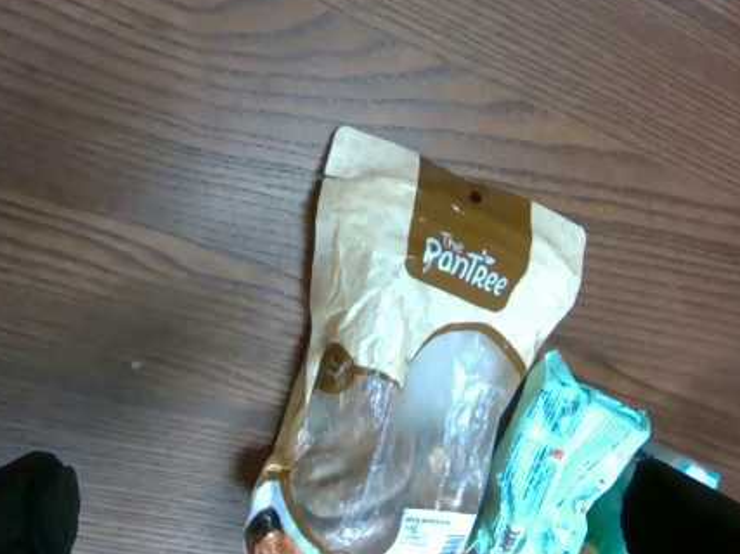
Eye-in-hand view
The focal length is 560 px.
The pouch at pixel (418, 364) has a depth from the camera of 27 cm.
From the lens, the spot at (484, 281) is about 28 cm away.
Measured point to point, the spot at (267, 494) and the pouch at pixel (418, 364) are 9 cm apart.
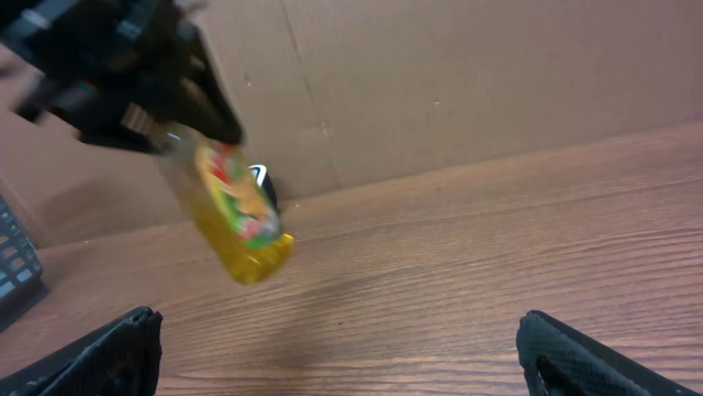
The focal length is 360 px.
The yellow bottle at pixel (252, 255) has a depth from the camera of 26 cm.
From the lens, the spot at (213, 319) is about 42 cm away.
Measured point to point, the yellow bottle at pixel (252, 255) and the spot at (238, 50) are 44 cm apart.
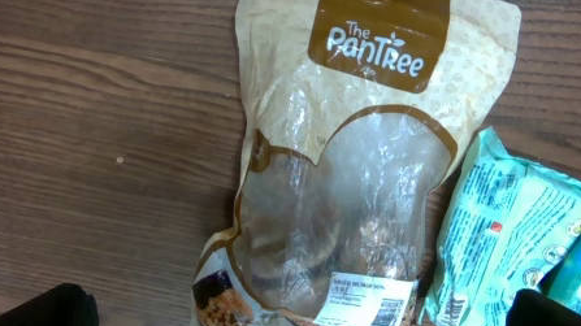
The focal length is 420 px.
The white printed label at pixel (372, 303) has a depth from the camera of 23 cm.
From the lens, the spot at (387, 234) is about 23 cm away.
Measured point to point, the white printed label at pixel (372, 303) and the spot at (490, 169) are 10 cm apart.
